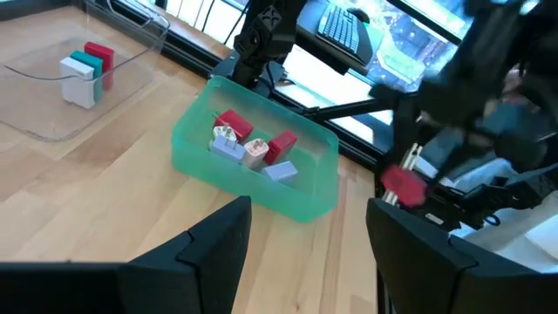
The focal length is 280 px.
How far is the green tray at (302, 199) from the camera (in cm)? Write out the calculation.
Actual size ≈ 25.8 cm
Edges: (183, 114), (338, 192)
Size in the image = √((338 - 183)² + (192 - 114)²) = 174 px
Distance = focal length · actual size / size in the image = 280 · 25.8 / 174 = 41.5 cm
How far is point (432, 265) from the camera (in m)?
0.066
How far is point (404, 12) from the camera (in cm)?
280.4
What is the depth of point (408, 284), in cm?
7.6
